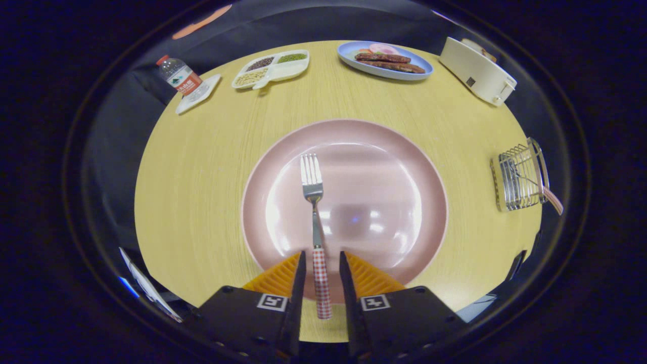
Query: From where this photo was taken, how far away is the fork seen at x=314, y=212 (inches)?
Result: 6.2 in.
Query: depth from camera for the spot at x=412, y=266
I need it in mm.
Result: 129 mm.
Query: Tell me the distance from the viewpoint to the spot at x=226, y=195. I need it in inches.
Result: 7.0 in.
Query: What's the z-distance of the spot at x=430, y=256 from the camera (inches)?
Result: 4.8 in.
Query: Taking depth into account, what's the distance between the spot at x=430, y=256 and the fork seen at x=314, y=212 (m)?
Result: 0.130 m.
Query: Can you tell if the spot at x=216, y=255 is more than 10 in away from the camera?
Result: No.
